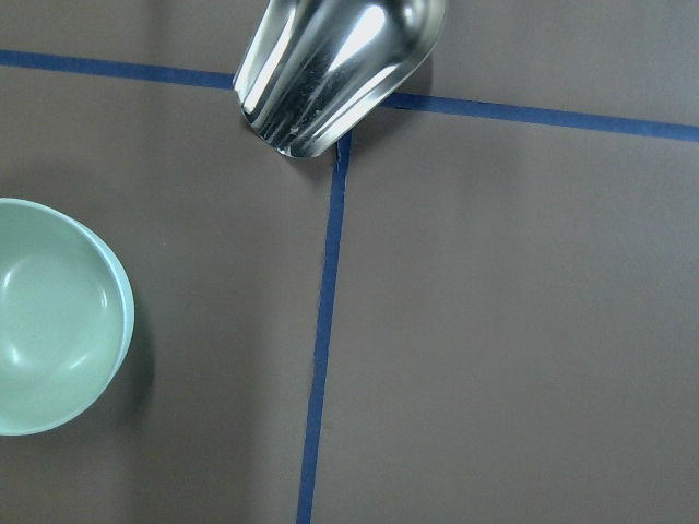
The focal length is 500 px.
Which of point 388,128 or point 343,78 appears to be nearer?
point 343,78

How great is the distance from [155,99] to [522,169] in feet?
0.818

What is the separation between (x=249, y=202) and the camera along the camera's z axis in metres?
0.339

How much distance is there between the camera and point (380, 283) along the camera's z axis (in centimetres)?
34.5

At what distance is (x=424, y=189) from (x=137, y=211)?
7.65 inches

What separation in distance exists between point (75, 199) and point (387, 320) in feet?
0.742

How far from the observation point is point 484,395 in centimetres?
35.2

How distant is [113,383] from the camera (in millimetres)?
350

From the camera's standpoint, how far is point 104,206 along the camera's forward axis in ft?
1.114

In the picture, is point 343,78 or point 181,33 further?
point 181,33

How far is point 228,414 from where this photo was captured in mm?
351

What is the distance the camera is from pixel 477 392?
35.2cm

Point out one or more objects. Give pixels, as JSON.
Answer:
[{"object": "metal scoop", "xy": [340, 66]}]

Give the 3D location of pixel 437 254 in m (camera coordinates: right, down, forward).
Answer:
(0.060, -0.004, 0.344)

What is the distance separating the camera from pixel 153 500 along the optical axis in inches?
13.96

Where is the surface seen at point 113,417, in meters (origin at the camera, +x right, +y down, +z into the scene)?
(-0.165, 0.110, 0.351)

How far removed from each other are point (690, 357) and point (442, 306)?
7.06 inches
